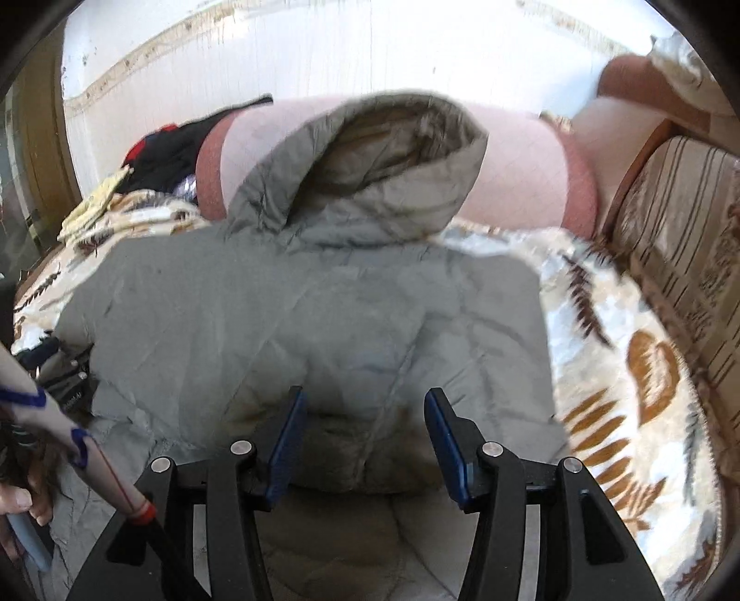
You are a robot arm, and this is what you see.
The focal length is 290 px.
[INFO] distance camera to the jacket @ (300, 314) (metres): 0.16
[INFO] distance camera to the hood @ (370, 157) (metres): 0.34
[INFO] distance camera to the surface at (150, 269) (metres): 0.19
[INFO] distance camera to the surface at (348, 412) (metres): 0.13
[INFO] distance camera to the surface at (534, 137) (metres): 0.36
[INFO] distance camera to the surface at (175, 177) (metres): 0.49
